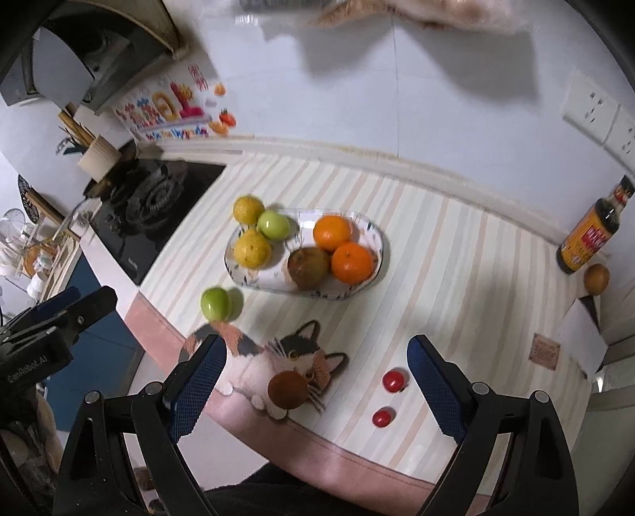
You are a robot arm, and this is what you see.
Tell me how far it is between the yellow fruit located at column 252, row 248 and the brownish fruit located at column 309, row 267. about 0.099 m
Tell me how far it is between the oval patterned plate located at column 379, row 242 and the loose green apple located at column 216, row 303. about 0.272 m
Tell me how far it is between pixel column 128, row 261 and pixel column 408, row 121. about 0.726 m
Tell me how far it is between pixel column 225, row 285 and pixel column 313, row 351. about 0.203 m
Tell me how far it is between pixel column 341, row 87 and pixel column 282, row 436. about 0.559 m
Range to the loose green apple located at column 216, row 303? about 0.360 m
